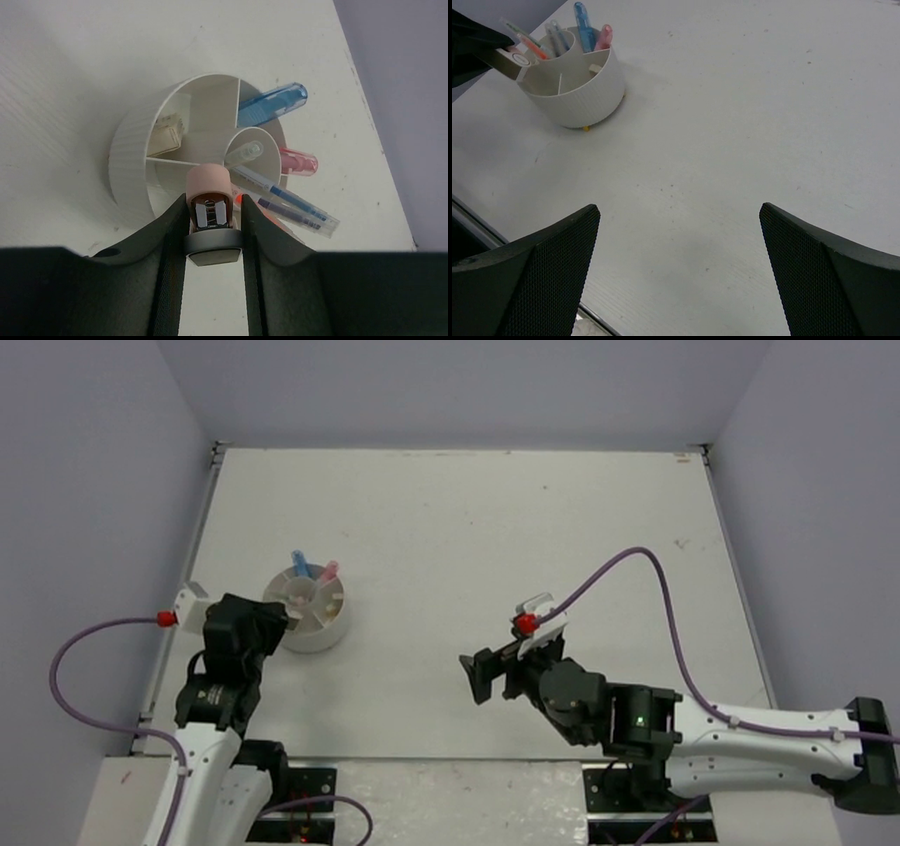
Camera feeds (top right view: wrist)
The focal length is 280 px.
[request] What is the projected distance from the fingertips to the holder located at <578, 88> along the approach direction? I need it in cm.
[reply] Roughly 27.4 cm ahead of the tips.
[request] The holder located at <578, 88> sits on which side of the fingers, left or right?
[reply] left
